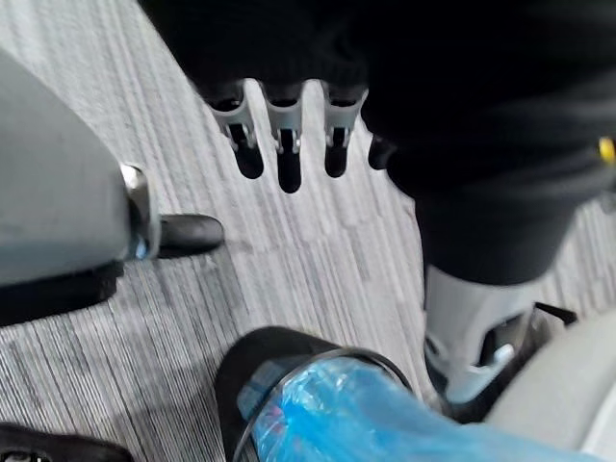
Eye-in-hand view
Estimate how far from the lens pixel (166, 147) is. It's roughly 447mm from the lens.
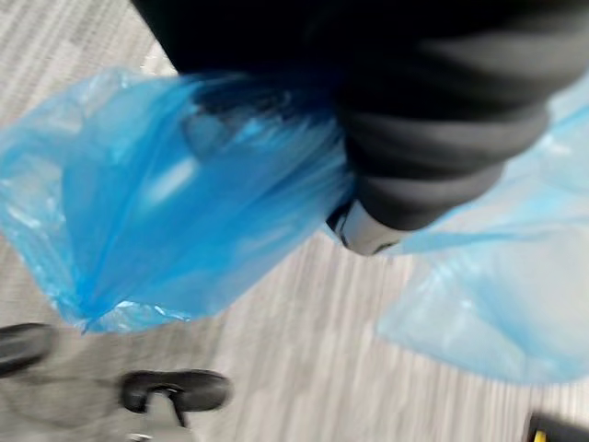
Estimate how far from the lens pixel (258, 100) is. It's roughly 75mm from the lens.
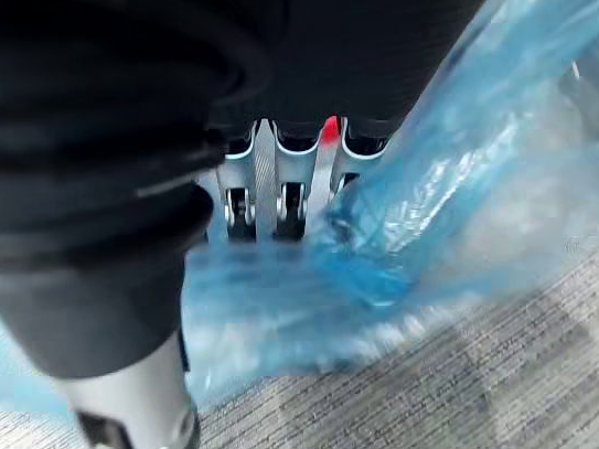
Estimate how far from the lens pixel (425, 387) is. It's roughly 300mm from the lens.
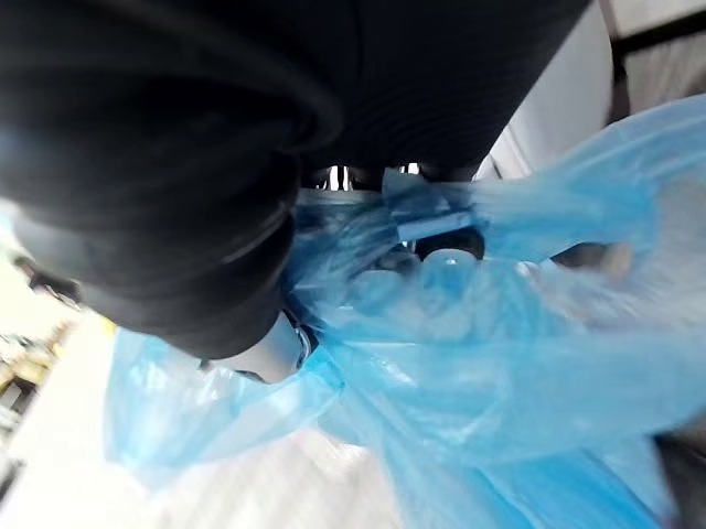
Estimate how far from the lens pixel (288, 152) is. It's roughly 60mm from the lens.
